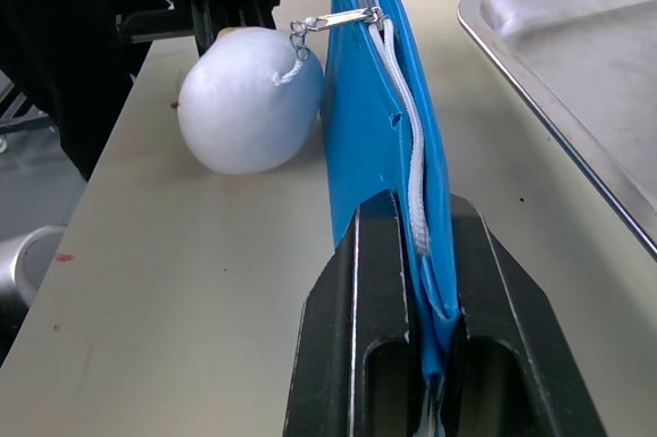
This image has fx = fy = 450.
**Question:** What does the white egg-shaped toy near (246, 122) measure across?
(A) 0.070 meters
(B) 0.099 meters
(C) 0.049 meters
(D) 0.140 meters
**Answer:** (C)

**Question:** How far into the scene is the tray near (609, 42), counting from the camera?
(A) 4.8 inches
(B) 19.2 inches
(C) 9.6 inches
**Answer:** (C)

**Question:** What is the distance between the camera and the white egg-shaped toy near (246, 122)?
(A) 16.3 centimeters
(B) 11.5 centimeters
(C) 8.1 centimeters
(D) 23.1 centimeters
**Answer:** (A)

